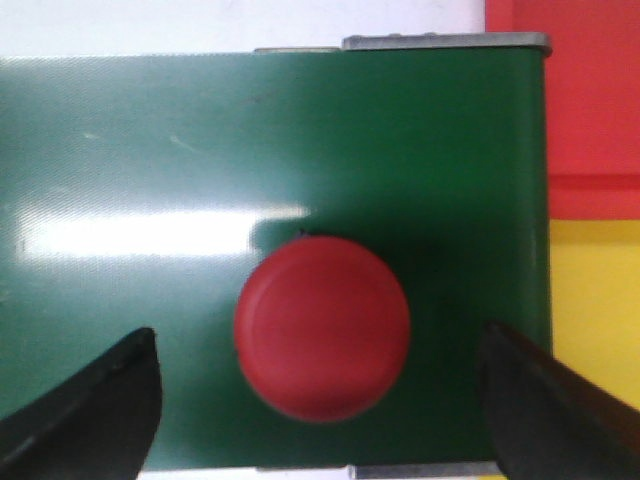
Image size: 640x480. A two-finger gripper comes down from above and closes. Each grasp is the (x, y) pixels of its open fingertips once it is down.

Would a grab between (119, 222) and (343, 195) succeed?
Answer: No

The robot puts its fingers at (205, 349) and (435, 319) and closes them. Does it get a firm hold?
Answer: Yes

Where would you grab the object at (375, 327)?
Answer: [[206, 332], [429, 292]]

